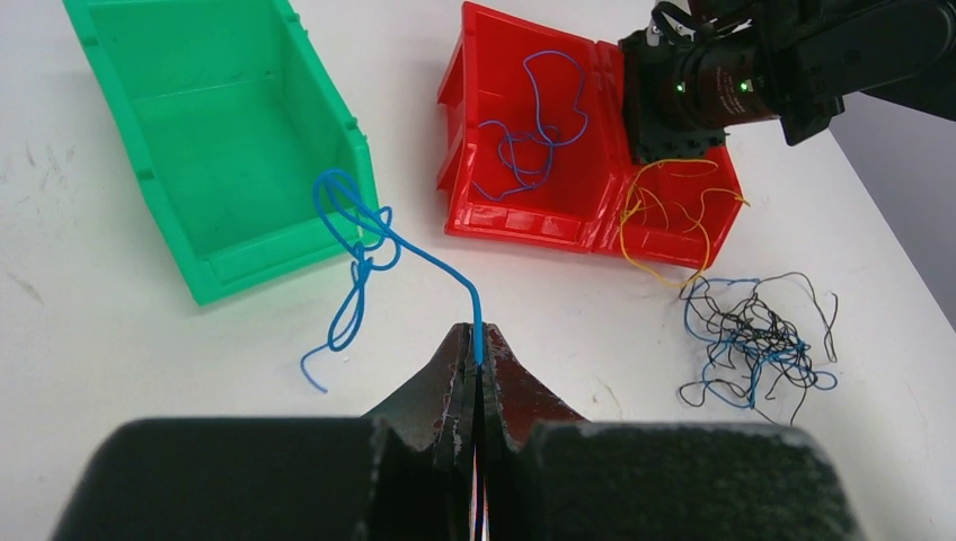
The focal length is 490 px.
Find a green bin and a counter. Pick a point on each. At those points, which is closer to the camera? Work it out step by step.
Green bin: at (282, 257), depth ≈ 30.0 cm
Counter: at (565, 327), depth ≈ 38.8 cm
Comparison: 30.0 < 38.8
Closer: green bin
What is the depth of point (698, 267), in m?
0.424
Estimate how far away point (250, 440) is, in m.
0.031
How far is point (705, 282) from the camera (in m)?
0.455
